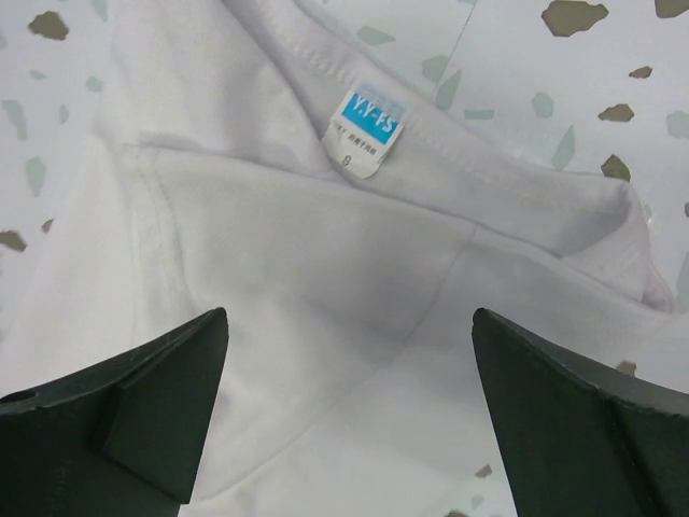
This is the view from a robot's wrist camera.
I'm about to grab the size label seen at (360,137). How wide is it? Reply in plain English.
The span of the size label seen at (360,137) from edge to edge is 2.5cm.
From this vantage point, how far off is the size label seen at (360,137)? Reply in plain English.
The image puts the size label seen at (360,137) at a depth of 16.1cm.
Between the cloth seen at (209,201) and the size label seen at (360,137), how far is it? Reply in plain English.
Measured point to point, the size label seen at (360,137) and the cloth seen at (209,201) are 7.0cm apart.
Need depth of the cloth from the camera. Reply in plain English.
The distance from the camera to the cloth comes out to 18.0cm.
